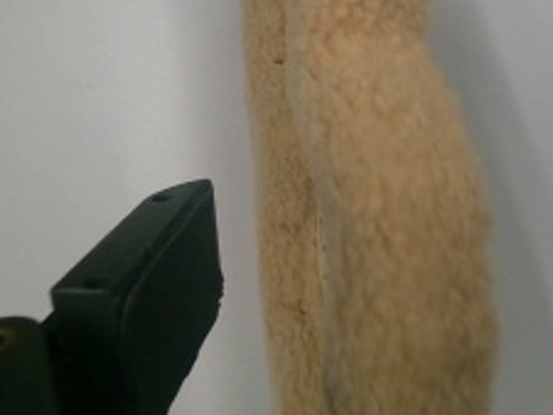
For this image, determine the depth of the spot at pixel (79, 244). approx. 23.5 cm
Give me the range from the camera to the spot at pixel (468, 84). approx. 22.2 cm
Report the depth value at the spot at pixel (185, 133). approx. 23.5 cm
Looking at this photo, what's the depth of the spot at pixel (497, 175)? approx. 21.5 cm
